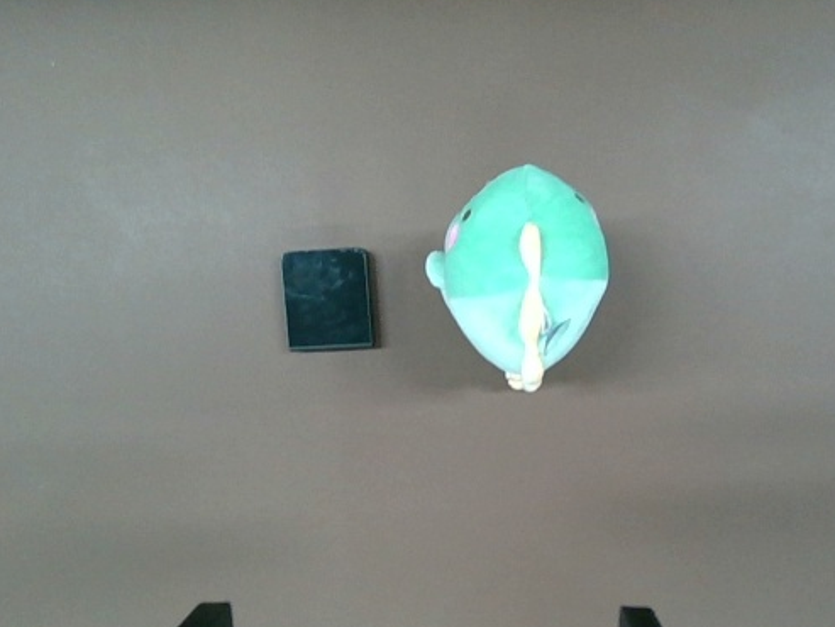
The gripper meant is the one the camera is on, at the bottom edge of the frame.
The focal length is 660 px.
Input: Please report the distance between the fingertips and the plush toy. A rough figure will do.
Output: The gap from the gripper tips to the plush toy is around 248 mm.
